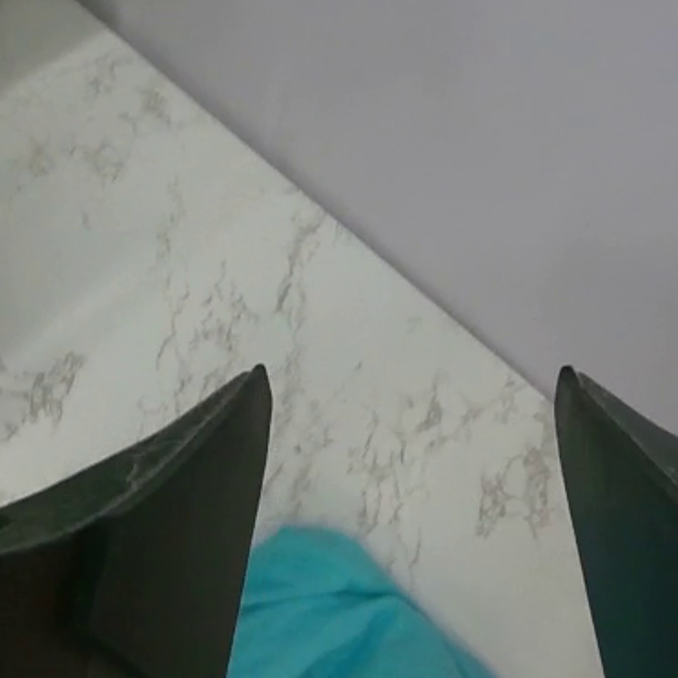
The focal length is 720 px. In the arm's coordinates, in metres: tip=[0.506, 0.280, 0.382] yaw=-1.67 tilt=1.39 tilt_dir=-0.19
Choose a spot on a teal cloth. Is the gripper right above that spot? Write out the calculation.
Teal cloth: at (336, 647)
Going straight down, the gripper lands at: (169, 582)
Offset right in the image ≈ 0.099 m
Offset up in the image ≈ -0.037 m
Image right, in the arm's axes = (cos(yaw), sin(yaw)) = (cos(-1.67), sin(-1.67)) = (-0.099, -0.995)
Image up, in the arm's axes = (-sin(yaw), cos(yaw)) = (0.995, -0.099)
Move = offset right × image right + offset up × image up = 0.099 × (-0.099, -0.995) + (-0.037) × (0.995, -0.099) = (-0.047, -0.095) m
Target = tip + move = (0.506, 0.280) + (-0.047, -0.095) = (0.459, 0.185) m
Distance to move = √((-0.047)² + (-0.095)²) = 0.106 m
Lined up (within 0.02 m)? 0.106 ≥ 0.02, so no
